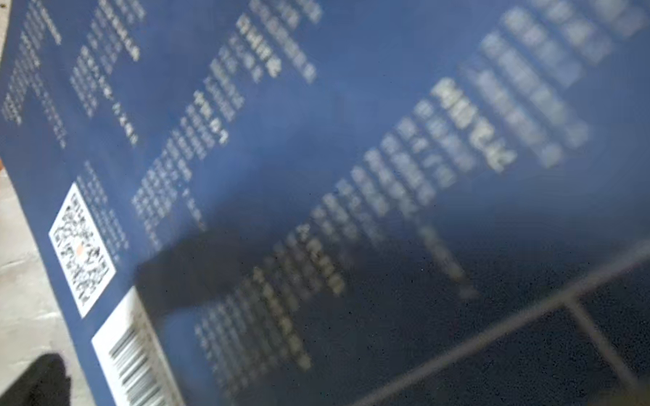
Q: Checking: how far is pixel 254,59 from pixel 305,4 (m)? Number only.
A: 0.014
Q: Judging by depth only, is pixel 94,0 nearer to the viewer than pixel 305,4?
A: no
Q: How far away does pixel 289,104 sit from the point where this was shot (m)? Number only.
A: 0.076
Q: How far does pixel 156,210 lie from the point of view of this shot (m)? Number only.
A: 0.104
